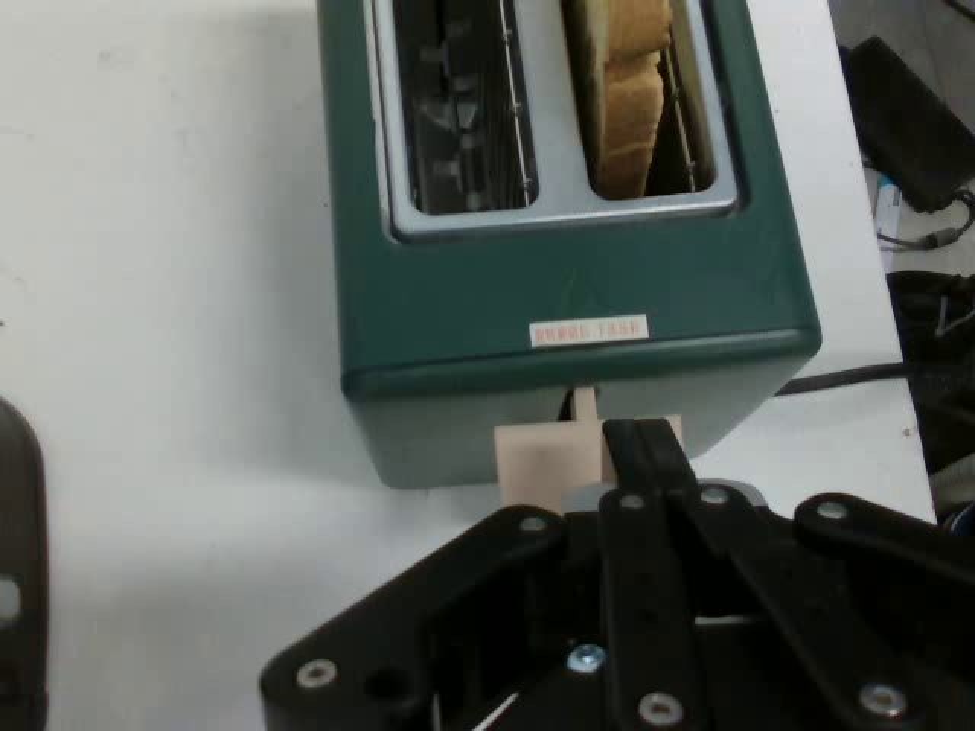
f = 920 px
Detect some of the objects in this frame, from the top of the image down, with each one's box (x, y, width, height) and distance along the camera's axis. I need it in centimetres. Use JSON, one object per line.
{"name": "bread slice", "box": [567, 0, 105, 200], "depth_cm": 21.9}
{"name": "green toaster", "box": [318, 0, 503, 487], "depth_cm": 23.5}
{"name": "black plastic object", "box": [844, 37, 131, 175], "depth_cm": 104.4}
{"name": "black plastic object", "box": [0, 399, 49, 332], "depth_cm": 34.7}
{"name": "black plastic object", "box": [261, 422, 714, 309], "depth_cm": 11.4}

